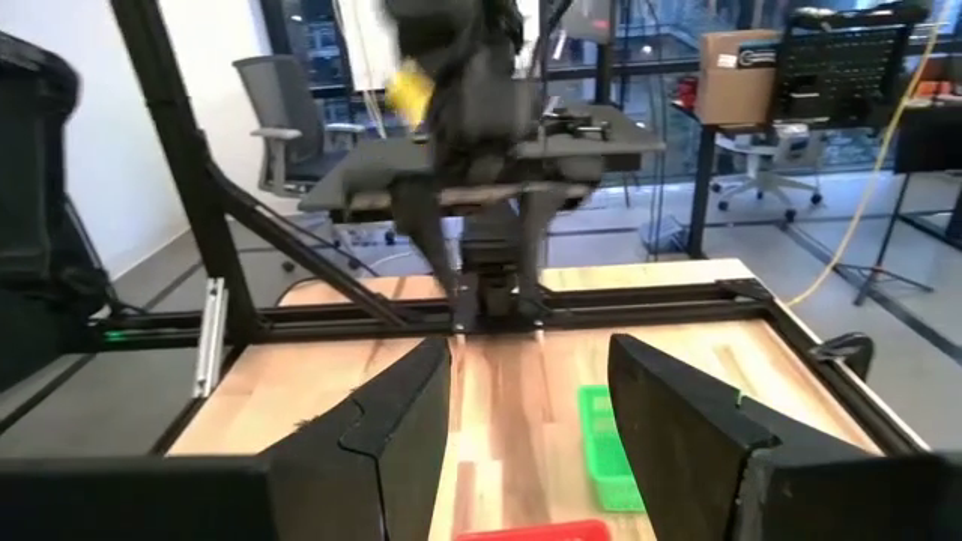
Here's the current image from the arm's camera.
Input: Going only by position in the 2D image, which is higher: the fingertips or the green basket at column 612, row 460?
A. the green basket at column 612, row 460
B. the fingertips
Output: B
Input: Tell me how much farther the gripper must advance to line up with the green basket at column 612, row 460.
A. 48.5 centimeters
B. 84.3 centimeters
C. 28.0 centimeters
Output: C
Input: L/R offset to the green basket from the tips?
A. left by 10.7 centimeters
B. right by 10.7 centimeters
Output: B
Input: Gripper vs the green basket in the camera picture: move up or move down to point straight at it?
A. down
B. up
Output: A
